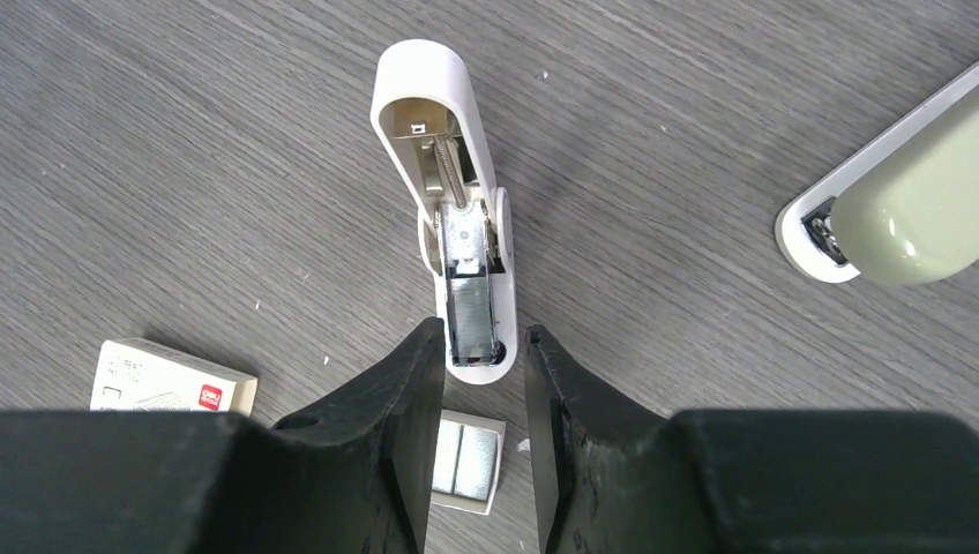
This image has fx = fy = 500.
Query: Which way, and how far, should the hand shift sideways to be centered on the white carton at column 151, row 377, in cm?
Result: About 12.2cm to the left, I think.
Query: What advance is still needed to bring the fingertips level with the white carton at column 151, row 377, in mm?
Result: 5mm from the fingertips.
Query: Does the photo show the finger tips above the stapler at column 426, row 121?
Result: No.
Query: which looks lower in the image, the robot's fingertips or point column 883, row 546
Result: In the image, point column 883, row 546 appears lower than the robot's fingertips.
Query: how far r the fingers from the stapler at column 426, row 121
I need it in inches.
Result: My estimate: 2.5in.
